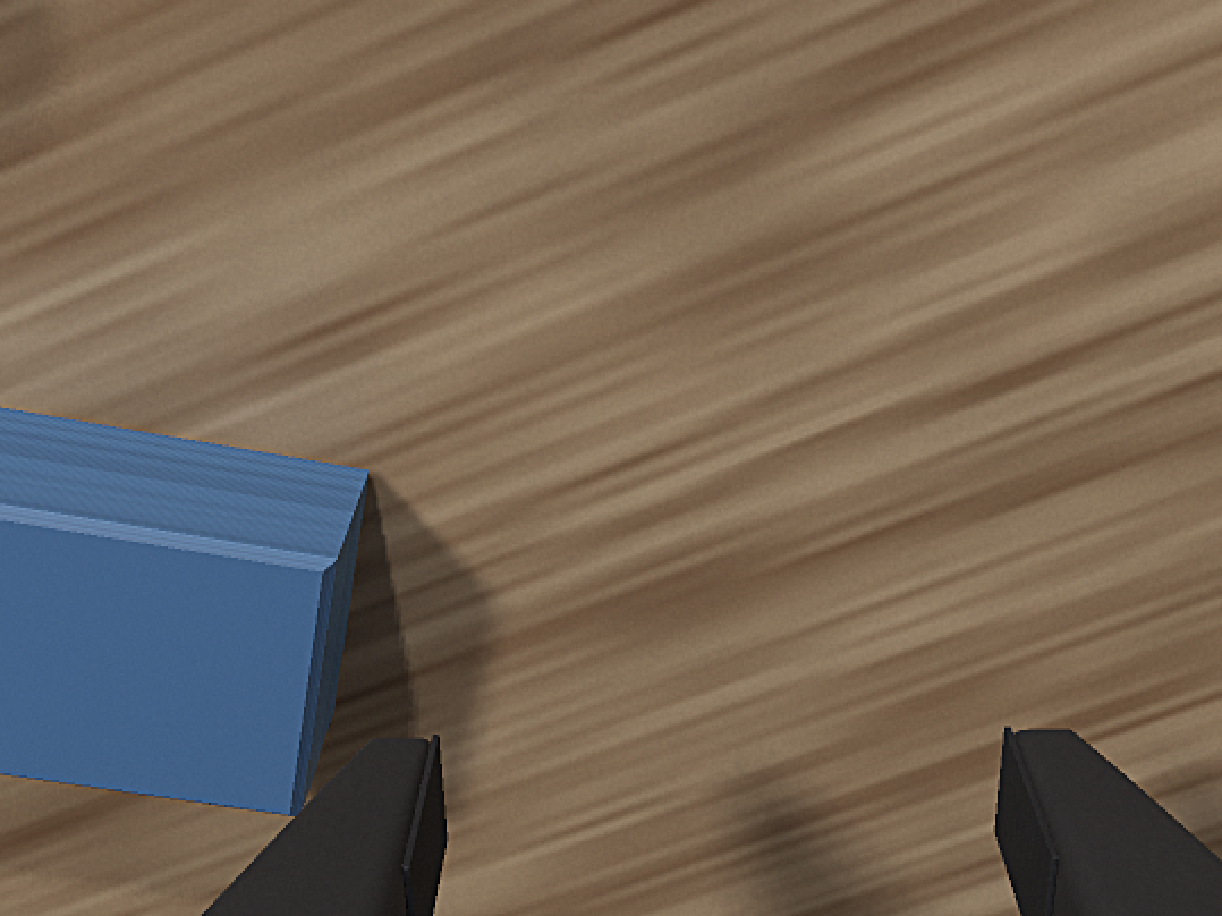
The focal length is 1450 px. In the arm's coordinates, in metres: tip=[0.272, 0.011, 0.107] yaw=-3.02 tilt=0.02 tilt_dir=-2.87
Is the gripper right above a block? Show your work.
Block: at (146, 608)
Where the gripper would land: (694, 502)
Gap right in the image ≈ -0.075 m
Gap up in the image ≈ 0.002 m
Image right, in the arm's axes = (cos(yaw), sin(yaw)) = (cos(-3.02), sin(-3.02)) = (-0.993, -0.121)
Image up, in the arm's axes = (-sin(yaw), cos(yaw)) = (0.121, -0.993)
Move = gap right × image right + gap up × image up = -0.075 × (-0.993, -0.121) + 0.002 × (0.121, -0.993) = (0.075, 0.007) m
Target = tip + move = (0.272, 0.011) + (0.075, 0.007) = (0.347, 0.018) m
Distance to move = √(0.075² + 0.007²) = 0.075 m
Lined up (within 0.02 m)? 0.075 ≥ 0.02, so no
